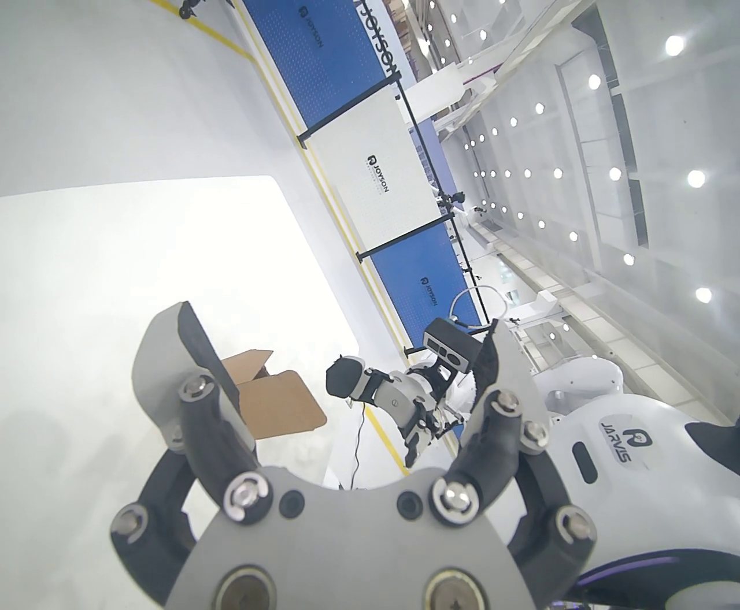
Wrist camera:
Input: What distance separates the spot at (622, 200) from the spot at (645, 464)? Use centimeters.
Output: 574.8 cm
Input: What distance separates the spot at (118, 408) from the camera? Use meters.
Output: 0.266 m
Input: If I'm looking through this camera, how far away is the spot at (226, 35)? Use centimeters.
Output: 220.7 cm
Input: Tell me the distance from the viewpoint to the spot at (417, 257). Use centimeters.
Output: 321.1 cm
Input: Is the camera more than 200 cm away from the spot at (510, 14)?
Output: yep
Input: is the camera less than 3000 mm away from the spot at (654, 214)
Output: nope
